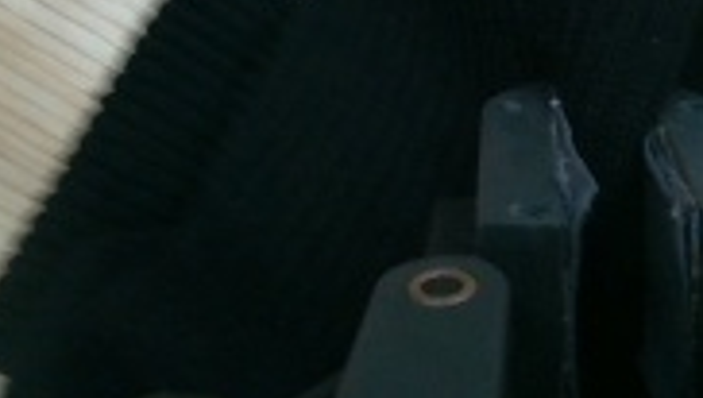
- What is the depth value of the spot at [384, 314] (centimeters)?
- About 6.9 centimeters
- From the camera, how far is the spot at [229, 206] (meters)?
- About 0.117 meters
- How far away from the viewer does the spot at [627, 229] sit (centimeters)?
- About 8.7 centimeters
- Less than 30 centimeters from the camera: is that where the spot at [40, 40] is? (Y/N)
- Y
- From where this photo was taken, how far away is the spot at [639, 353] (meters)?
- About 0.086 meters
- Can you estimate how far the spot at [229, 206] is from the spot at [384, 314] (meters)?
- About 0.052 meters
